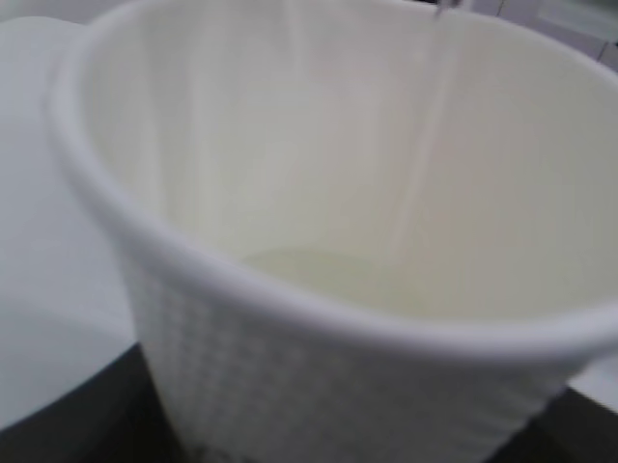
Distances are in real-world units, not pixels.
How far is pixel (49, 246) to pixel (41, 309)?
4.6 centimeters
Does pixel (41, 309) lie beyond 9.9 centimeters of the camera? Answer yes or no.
Yes
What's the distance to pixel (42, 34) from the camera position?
49.6 centimeters
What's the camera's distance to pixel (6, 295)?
23.1 centimeters
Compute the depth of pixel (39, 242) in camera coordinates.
26.2 centimeters
